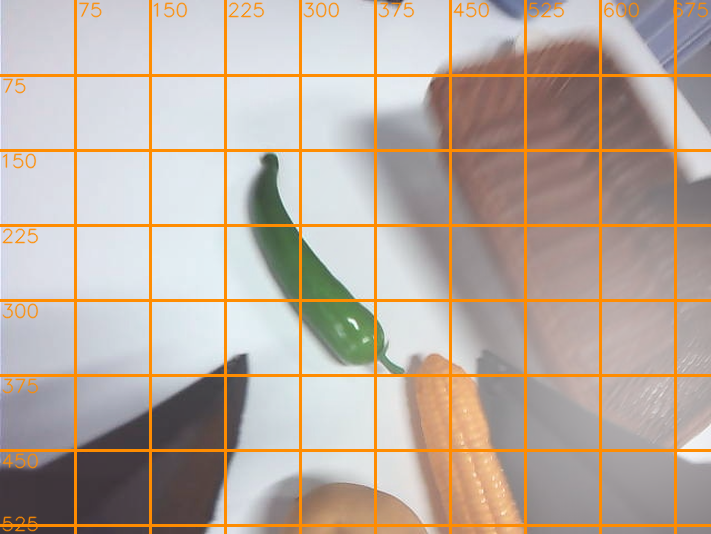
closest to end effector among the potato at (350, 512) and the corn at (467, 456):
potato
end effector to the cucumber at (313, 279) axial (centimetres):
17.0
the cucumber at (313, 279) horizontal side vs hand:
left
